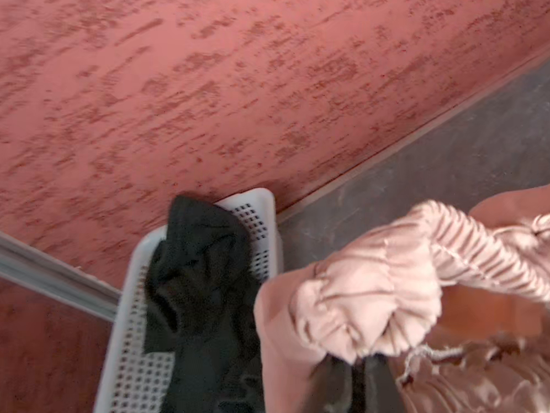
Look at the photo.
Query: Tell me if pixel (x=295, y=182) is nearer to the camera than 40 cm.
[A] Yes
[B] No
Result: [B]
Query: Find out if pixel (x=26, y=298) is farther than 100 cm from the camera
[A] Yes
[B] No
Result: [B]
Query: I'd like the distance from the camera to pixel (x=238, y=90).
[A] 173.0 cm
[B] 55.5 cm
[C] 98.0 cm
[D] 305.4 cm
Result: [B]
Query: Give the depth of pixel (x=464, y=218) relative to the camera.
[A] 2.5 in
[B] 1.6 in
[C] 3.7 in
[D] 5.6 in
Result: [C]
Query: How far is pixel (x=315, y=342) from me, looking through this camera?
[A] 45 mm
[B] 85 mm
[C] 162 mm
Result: [B]
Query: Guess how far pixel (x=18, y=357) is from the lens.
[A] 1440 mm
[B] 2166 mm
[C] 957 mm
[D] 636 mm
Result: [D]
